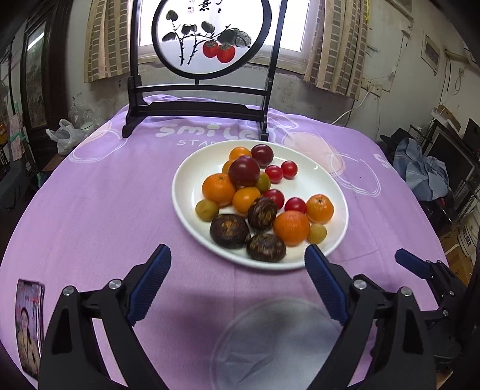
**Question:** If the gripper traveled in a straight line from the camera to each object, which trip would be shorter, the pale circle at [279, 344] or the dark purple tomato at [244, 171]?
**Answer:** the pale circle

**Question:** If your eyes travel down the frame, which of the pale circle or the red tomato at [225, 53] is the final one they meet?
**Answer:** the pale circle

